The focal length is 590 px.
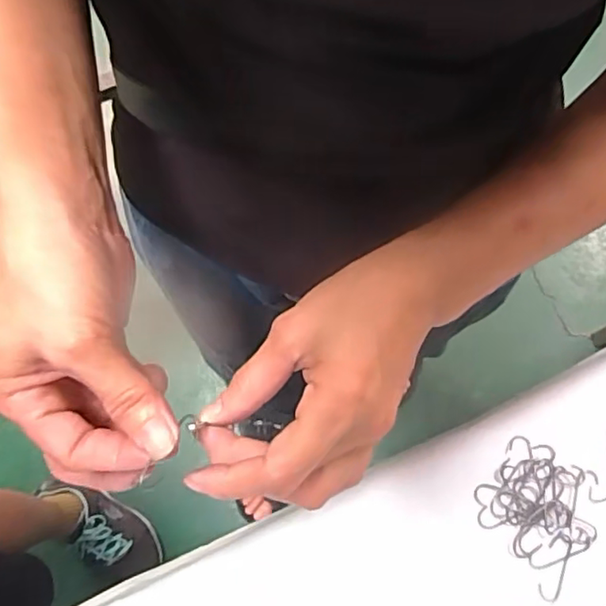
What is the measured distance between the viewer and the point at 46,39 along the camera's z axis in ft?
0.91

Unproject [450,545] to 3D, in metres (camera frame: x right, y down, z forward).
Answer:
(0.098, 0.160, 0.376)

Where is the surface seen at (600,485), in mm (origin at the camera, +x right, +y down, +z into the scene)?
(202, 123, 372)

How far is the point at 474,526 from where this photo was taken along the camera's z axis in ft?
1.23

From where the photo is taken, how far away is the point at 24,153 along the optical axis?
0.846ft

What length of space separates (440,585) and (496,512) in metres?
0.06

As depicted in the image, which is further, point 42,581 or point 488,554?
point 42,581

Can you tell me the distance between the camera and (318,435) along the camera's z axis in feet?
0.75

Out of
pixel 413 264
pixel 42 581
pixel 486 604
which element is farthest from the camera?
pixel 42 581

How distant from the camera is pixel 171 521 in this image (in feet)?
3.88

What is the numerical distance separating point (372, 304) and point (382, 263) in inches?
0.97

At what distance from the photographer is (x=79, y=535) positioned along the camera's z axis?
108.3cm

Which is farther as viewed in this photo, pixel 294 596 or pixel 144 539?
pixel 144 539

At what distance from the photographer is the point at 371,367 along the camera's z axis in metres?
0.24

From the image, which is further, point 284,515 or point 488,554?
point 284,515

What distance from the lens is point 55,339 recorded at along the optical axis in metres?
0.24

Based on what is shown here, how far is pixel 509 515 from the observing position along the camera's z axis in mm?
375

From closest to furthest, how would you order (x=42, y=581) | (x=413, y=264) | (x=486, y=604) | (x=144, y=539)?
(x=413, y=264), (x=486, y=604), (x=42, y=581), (x=144, y=539)

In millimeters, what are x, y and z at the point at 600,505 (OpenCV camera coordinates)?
(200, 136, 369)

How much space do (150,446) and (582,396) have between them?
29.5cm

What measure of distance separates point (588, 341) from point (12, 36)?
1140mm

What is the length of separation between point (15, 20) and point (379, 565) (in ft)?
1.16

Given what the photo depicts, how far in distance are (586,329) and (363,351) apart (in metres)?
1.08
